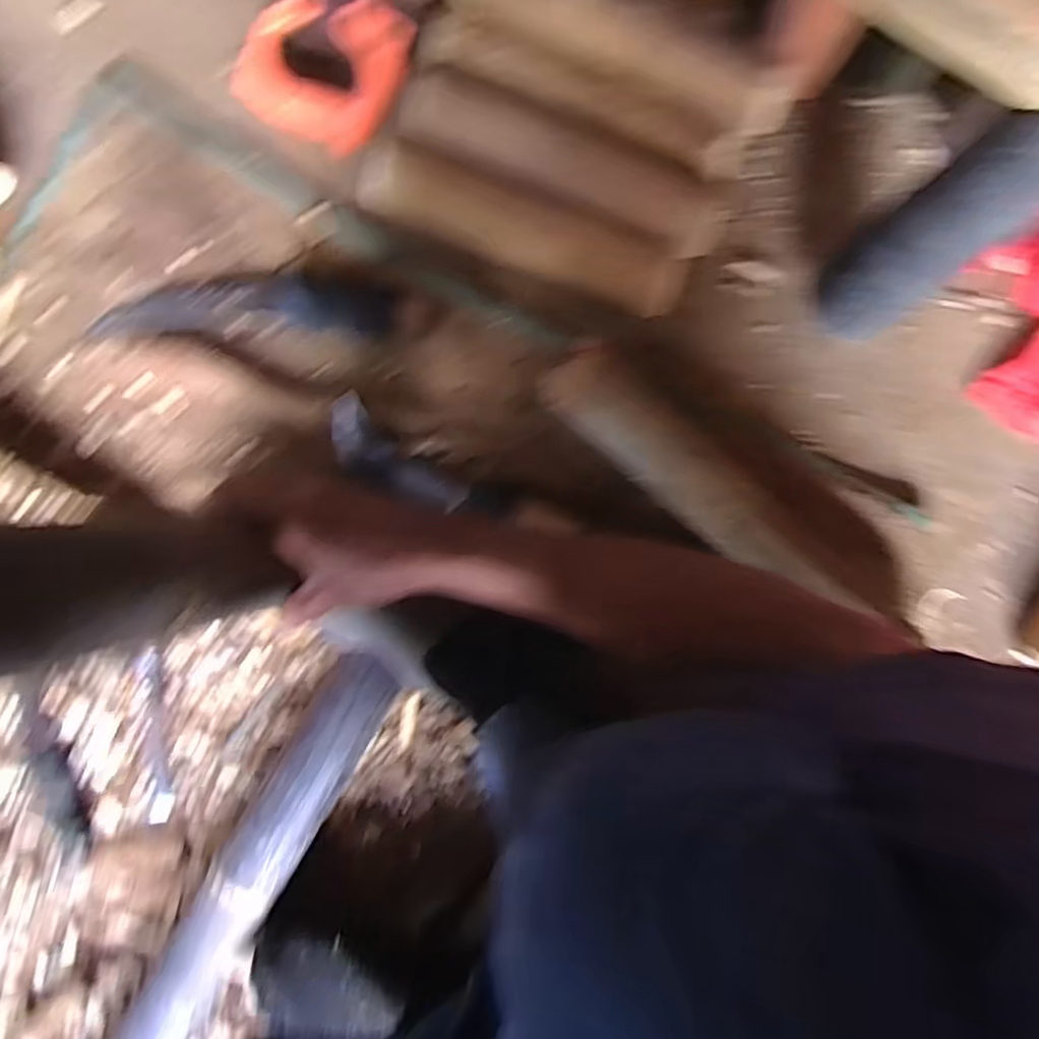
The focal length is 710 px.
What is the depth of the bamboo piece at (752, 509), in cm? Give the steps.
Edges: (541, 389), (920, 640)
Real size parallel to the image plane ≈ 40.1 cm
Apparent size = sqrt((920 - 541)^2 + (640 - 389)^2) = 455 px
Distance = focal length * real size / apparent size = 710 * 40.1 / 455 = 62.6 cm
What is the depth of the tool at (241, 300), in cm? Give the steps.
Edges: (104, 313), (395, 315)
Real size parallel to the image plane ≈ 25.3 cm
Apparent size = sqrt((395 - 104)^2 + (315 - 313)^2) = 291 px
Distance = focal length * real size / apparent size = 710 * 25.3 / 291 = 61.7 cm
